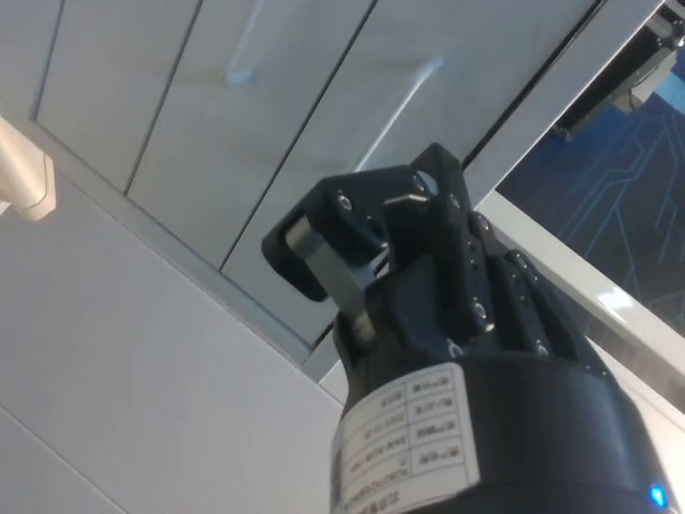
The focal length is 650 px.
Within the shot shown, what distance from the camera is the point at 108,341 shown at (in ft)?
4.059

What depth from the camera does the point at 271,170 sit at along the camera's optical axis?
1.176 feet

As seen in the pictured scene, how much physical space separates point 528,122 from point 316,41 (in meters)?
0.109

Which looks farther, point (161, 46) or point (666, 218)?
point (666, 218)

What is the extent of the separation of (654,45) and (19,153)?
1.713 meters

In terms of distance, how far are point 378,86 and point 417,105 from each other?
0.071 ft

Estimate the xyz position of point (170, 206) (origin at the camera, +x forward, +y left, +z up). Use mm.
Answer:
(399, 107, 38)

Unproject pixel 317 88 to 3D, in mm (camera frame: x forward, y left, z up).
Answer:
(327, 14, 90)

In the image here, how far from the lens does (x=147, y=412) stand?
1.225 metres

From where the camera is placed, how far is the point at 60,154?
1.374 feet

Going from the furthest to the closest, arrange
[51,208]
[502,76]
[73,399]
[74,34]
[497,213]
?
[497,213], [73,399], [51,208], [74,34], [502,76]

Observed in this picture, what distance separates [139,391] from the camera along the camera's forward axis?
122.9 centimetres

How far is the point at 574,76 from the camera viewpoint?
10.69 inches

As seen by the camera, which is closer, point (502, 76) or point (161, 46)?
point (502, 76)

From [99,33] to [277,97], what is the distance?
0.374ft

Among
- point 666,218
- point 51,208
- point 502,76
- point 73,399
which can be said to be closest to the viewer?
point 502,76

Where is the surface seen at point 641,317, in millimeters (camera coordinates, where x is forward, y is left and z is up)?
(1687, -762, -126)

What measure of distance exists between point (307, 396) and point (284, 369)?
0.068m

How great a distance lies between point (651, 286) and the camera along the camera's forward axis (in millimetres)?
2411

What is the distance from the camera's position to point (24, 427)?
121.0cm

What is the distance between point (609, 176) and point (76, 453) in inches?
80.71

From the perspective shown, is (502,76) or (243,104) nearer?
(502,76)

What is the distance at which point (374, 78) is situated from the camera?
1.024 ft
